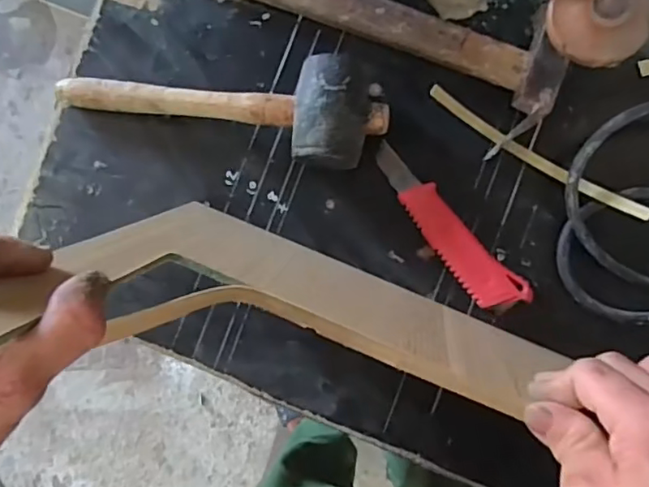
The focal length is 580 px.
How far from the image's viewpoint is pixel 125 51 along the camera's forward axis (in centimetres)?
50.9

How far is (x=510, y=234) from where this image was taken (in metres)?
0.486

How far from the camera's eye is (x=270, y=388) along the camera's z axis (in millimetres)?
489

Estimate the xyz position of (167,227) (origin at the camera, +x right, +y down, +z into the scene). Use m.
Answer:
(-0.112, -0.011, 0.409)

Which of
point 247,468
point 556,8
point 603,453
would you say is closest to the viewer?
point 603,453

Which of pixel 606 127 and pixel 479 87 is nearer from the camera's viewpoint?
pixel 606 127

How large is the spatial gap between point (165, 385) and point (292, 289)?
106.8cm

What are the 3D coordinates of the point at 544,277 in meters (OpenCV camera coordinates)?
(0.176, 0.028, 0.480)

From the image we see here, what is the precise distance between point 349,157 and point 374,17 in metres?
0.125

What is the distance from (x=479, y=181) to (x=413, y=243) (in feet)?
0.242

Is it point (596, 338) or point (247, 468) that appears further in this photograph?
point (247, 468)

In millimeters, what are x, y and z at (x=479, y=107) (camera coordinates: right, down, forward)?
(128, -114, 494)

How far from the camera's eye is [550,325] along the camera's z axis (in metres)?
0.475

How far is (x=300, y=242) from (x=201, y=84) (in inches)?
6.55

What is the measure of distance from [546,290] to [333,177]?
0.195 meters

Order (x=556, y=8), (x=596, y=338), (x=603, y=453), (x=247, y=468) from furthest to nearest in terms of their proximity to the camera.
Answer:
(x=247, y=468), (x=596, y=338), (x=556, y=8), (x=603, y=453)

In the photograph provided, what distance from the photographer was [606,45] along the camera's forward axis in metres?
0.416

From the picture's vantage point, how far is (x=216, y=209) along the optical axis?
19.72 inches

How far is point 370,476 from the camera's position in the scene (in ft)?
4.314

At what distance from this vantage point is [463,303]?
0.484 metres

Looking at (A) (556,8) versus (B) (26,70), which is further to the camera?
(B) (26,70)

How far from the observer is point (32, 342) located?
0.225 metres

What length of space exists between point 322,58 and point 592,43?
189mm
